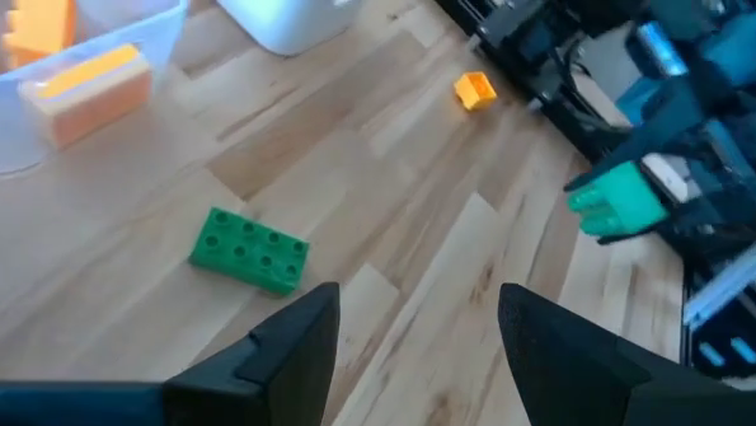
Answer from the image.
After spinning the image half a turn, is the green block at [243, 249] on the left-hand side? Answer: no
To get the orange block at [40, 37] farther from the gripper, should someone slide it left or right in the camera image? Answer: left
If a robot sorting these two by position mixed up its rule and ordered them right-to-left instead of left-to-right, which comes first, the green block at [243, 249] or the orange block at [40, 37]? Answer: the green block
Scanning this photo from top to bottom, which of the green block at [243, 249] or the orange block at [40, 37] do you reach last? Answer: the green block
